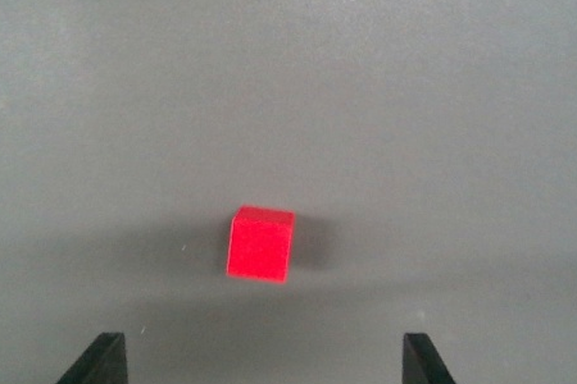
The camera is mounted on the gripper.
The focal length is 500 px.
Operator: Width across the red cube, please. Answer in mm. No need to be exact. Answer in JSON.
Robot: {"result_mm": 35}
Operator: depth from camera for the red cube
Answer in mm. No need to be exact. Answer in JSON.
Robot: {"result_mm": 281}
